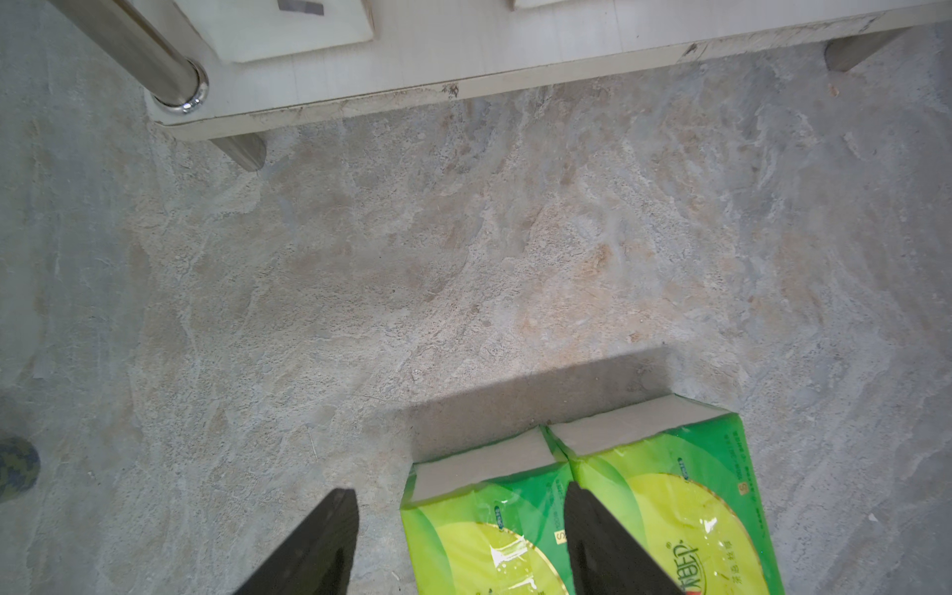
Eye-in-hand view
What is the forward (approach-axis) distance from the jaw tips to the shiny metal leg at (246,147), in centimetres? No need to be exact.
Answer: Approximately 18 centimetres.
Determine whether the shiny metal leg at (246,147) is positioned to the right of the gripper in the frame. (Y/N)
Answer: N.
